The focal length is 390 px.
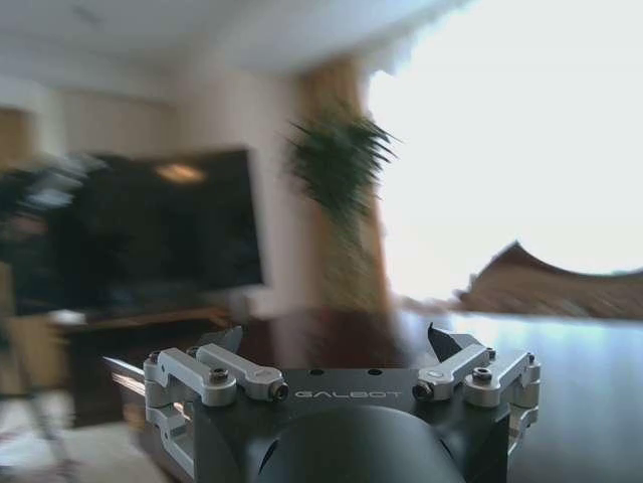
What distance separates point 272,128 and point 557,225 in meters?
1.863

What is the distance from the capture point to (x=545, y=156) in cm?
201.2

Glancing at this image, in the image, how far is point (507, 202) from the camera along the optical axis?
7.063 feet

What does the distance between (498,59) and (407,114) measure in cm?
60.2

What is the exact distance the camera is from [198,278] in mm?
2201

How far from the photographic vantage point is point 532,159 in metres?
2.049

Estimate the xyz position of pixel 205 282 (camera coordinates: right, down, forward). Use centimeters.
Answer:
(-63.3, 21.5, 222.1)

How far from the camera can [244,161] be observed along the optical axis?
7.476 feet

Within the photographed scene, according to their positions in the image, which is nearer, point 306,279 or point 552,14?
point 552,14

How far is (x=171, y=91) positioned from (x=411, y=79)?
1.764 meters

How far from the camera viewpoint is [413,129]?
8.257 feet

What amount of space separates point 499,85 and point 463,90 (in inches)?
8.02

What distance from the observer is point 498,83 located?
2133 mm

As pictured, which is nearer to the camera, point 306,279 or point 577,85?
point 577,85

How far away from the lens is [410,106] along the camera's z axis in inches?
98.91

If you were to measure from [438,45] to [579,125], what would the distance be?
934 millimetres

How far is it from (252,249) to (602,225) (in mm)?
1798

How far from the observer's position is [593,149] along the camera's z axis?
1873 millimetres

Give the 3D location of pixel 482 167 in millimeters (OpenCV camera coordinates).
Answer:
(941, -437, 2234)

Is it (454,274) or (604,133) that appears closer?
(604,133)

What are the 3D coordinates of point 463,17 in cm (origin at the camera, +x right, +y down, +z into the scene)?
(83.4, -129.4, 222.8)
